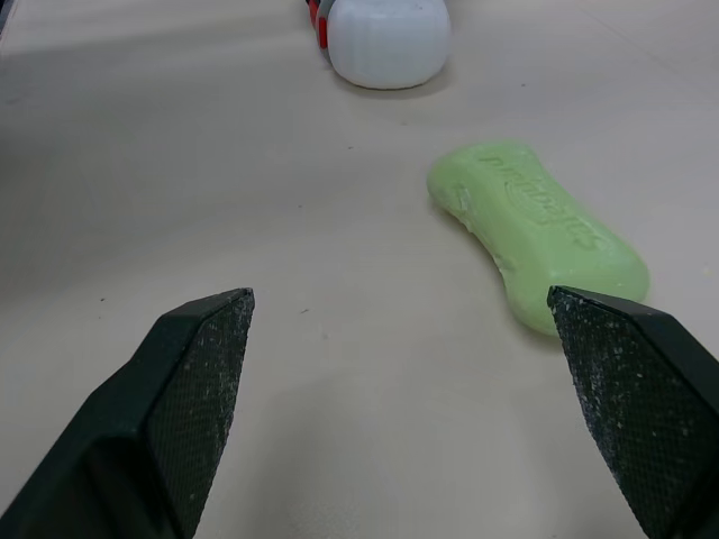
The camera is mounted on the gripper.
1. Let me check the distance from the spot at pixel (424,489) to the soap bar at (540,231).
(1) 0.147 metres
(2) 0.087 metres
2
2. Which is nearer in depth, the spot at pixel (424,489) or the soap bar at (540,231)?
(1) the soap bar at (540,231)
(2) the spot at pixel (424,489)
2
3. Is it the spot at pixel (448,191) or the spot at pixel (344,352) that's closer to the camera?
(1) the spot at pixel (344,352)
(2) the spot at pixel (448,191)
1
